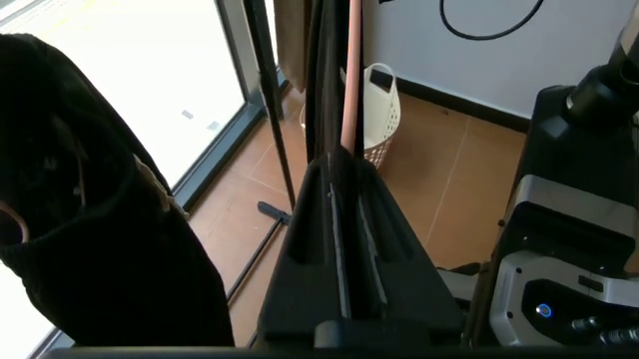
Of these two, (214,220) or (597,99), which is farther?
(214,220)

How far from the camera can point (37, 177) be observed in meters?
0.303

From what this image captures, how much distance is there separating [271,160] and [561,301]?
1.262 metres

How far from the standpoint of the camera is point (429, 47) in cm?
141.0

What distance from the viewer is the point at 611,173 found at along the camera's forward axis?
18.77 inches

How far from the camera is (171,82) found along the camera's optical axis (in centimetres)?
118.5

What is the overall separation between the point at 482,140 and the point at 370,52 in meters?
0.677

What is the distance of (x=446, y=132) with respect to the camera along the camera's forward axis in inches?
61.14

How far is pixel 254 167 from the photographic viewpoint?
1.515 metres

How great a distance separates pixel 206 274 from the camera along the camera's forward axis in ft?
1.883

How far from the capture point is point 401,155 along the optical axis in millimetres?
1502

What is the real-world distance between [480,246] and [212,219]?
1107mm

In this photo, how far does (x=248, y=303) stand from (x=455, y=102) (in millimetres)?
1310

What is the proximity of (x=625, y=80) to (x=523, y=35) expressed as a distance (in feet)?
3.057

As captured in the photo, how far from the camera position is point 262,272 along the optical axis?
4.123ft

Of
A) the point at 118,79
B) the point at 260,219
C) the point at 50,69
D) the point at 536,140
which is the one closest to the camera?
the point at 50,69

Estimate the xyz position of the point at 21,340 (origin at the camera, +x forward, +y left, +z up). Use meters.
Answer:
(1.045, 0.964, -0.536)

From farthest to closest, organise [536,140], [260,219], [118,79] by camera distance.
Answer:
[260,219], [118,79], [536,140]

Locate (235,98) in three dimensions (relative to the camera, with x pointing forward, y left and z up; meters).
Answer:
(1.542, 0.387, 0.381)

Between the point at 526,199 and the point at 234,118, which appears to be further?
the point at 234,118

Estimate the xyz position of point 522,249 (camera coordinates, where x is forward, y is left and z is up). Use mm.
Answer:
(459, -297, -104)

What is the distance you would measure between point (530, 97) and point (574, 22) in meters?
0.343

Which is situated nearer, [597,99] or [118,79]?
[597,99]
